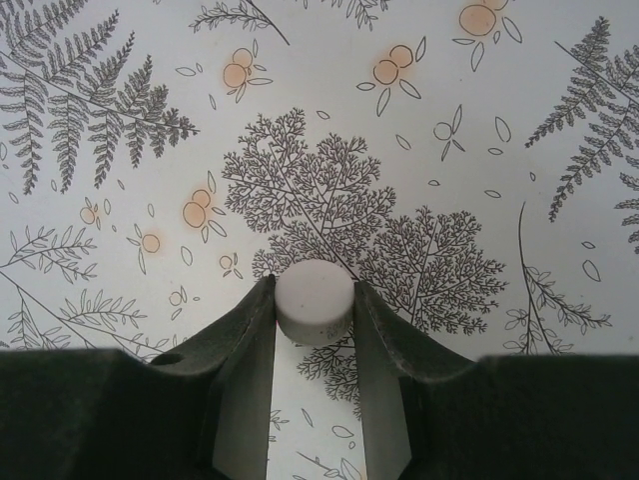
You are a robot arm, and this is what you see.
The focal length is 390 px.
Prompt: Tell me how far the end effector's fingertips are from the small white bottle cap. Use inches.
Response: 0.5 inches

